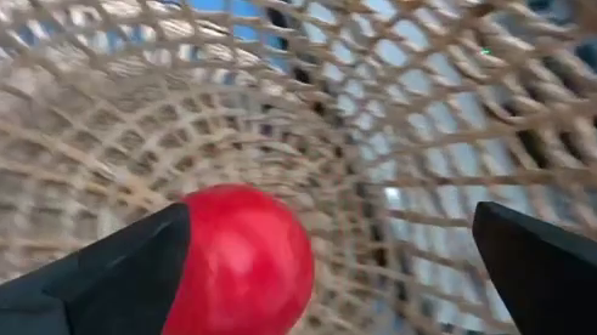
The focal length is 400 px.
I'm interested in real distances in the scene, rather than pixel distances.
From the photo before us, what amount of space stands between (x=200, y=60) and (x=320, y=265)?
0.547 feet

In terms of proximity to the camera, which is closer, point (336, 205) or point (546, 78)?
point (546, 78)

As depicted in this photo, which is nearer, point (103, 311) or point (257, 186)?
point (103, 311)

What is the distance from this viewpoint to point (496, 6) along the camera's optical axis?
0.15 meters

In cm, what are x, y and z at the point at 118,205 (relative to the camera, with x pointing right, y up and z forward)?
(-10.6, -2.2, 23.1)

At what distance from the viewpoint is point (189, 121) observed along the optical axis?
0.27 meters

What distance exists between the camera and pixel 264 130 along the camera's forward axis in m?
0.29

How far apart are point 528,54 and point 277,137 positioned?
0.17 metres

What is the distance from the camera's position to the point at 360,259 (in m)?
0.29

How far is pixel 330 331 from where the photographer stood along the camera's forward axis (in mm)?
263

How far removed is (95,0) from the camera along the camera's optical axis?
21.2cm

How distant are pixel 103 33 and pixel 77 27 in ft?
0.05

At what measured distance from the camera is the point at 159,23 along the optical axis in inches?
9.70

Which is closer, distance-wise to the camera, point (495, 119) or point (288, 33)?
point (495, 119)

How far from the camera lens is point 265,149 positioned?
0.29m

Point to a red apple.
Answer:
[237, 270]

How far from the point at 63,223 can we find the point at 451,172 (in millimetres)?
224

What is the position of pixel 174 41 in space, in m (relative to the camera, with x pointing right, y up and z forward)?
(-0.083, 0.084, 0.258)
